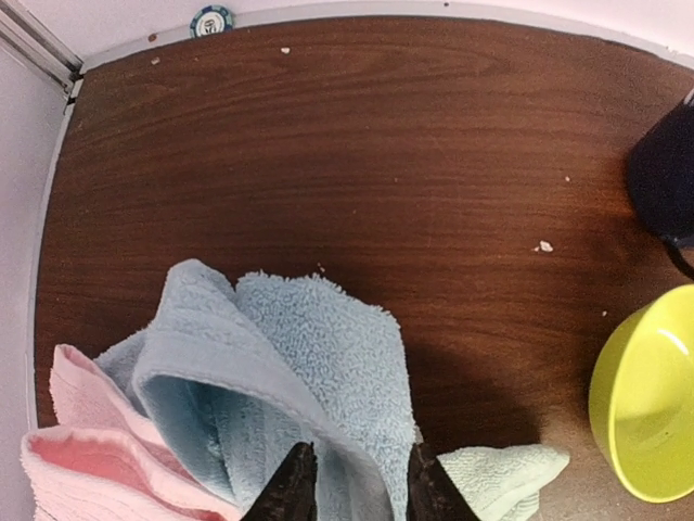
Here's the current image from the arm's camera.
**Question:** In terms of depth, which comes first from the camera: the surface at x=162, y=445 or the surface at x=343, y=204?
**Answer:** The surface at x=162, y=445.

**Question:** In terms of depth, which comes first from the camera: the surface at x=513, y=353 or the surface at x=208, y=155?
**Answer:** The surface at x=513, y=353.

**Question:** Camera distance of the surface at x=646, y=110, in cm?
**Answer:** 19.8 cm.

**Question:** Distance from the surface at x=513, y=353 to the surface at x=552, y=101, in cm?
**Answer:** 16.6 cm.

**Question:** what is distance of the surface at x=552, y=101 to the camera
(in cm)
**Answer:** 20.3 cm.

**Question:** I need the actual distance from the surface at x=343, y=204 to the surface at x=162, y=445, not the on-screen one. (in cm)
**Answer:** 15.3 cm.

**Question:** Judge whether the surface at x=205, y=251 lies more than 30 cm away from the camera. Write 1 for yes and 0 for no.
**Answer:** 0

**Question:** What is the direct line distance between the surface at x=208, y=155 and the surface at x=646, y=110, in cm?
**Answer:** 31.9 cm.

